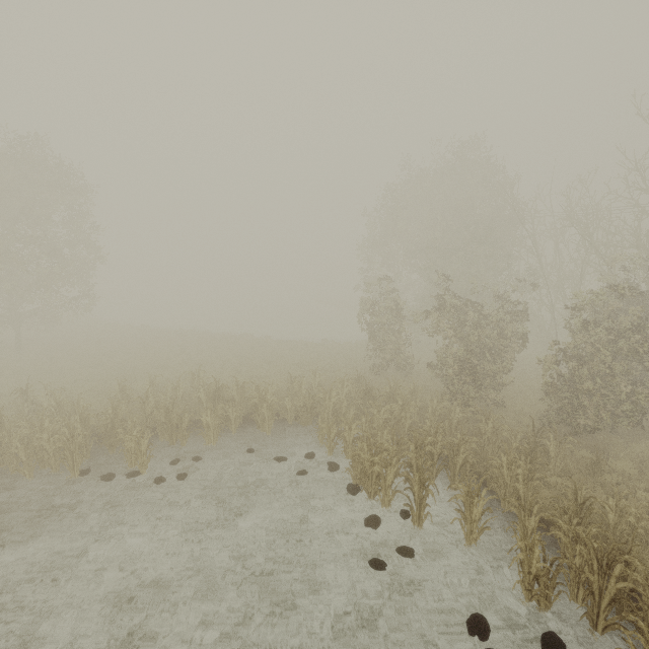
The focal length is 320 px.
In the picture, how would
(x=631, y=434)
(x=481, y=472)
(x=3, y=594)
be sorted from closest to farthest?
(x=3, y=594) → (x=481, y=472) → (x=631, y=434)

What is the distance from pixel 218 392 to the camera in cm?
1330

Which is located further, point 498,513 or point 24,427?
point 24,427

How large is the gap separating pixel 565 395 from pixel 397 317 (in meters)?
8.25

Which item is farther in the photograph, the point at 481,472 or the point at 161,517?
the point at 481,472

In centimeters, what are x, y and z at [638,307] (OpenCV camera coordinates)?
(995, -53, 1029)

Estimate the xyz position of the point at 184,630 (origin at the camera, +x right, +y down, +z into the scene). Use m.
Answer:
(-2.60, 5.65, 6.00)

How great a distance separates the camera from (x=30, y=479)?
983 centimetres

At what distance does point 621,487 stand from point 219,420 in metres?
12.9

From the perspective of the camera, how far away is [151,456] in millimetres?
10383

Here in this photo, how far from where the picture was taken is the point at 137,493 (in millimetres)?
9422

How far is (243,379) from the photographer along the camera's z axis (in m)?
18.0

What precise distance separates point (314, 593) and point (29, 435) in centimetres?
963

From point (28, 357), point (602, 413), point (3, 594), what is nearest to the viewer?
point (3, 594)

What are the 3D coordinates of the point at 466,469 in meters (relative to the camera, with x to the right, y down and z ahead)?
(4.39, 4.46, 10.01)

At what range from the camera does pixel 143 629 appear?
5988mm

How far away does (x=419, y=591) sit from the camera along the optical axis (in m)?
6.82

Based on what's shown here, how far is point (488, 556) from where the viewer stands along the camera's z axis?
763 cm

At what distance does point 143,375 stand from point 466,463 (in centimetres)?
1656

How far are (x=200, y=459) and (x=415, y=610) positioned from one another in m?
7.55
